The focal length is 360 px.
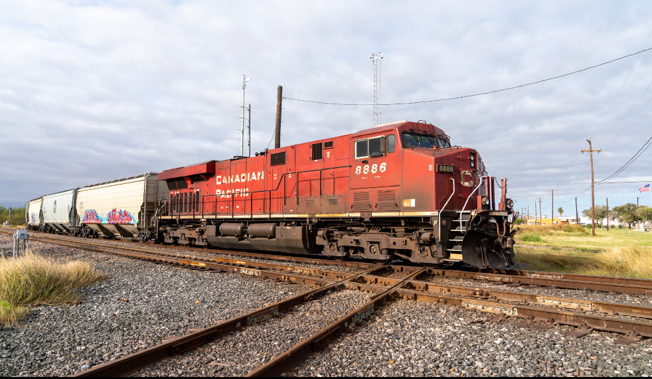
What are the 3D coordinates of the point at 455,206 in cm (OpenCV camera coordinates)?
(316, 41, 874)

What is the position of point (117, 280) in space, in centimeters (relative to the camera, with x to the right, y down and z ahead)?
(-478, 208, 828)

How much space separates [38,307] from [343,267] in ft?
21.2

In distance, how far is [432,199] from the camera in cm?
842

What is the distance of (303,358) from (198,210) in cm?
1324

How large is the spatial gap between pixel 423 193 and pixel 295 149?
501 centimetres

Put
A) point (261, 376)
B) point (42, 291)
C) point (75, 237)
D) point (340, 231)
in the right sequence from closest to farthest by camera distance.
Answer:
point (261, 376)
point (42, 291)
point (340, 231)
point (75, 237)

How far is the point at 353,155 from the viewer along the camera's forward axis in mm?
10093

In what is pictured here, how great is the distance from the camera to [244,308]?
571cm

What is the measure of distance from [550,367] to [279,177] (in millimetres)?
9943

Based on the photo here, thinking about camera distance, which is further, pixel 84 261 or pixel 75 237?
pixel 75 237

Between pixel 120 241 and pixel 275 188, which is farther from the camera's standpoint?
pixel 120 241

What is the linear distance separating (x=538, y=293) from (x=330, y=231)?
5.64 metres

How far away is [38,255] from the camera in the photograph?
9.14m

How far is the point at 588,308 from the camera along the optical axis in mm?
5323

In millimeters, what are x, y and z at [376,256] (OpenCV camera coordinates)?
(1333, 1756, 9375)

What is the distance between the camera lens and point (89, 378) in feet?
10.1

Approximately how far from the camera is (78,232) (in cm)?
2776

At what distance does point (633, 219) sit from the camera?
76814 mm

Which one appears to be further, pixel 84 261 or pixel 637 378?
pixel 84 261

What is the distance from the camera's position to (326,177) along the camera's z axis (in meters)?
10.9

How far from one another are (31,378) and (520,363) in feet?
14.7

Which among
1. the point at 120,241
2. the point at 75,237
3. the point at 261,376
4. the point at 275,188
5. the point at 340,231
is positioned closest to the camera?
the point at 261,376
